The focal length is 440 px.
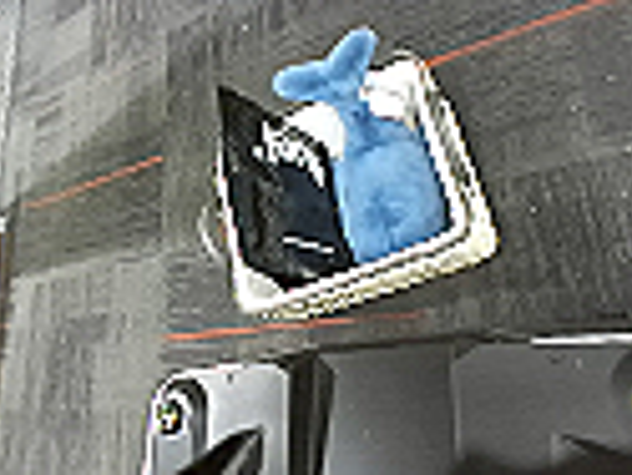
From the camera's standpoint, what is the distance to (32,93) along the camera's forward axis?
1.55 meters

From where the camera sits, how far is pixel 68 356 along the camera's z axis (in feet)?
3.83

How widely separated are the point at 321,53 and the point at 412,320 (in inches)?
22.91

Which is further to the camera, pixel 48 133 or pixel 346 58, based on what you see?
pixel 48 133

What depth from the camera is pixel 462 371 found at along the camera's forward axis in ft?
1.36

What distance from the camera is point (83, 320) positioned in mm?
1161

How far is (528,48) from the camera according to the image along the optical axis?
708 mm

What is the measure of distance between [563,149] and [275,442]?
0.58 meters

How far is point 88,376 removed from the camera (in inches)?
43.66

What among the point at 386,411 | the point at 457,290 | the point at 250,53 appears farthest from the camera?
the point at 250,53

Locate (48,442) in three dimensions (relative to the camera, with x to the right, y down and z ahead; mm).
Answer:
(-681, 522, 1136)

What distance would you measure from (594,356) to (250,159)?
1.454ft

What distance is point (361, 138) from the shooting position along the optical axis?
2.232 feet

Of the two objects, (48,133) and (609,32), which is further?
(48,133)

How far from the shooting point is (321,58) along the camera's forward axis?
924 mm

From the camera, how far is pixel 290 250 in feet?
1.95

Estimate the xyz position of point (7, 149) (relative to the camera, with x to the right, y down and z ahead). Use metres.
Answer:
(-1.068, -0.307, 1.562)

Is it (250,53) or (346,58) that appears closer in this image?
(346,58)

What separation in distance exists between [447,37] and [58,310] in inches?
46.48

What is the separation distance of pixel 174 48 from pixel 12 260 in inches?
32.96

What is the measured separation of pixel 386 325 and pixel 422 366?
26.7 cm

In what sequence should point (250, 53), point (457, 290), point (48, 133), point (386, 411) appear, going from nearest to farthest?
point (386, 411), point (457, 290), point (250, 53), point (48, 133)

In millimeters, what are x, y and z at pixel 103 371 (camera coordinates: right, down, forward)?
(-514, 326, 1083)
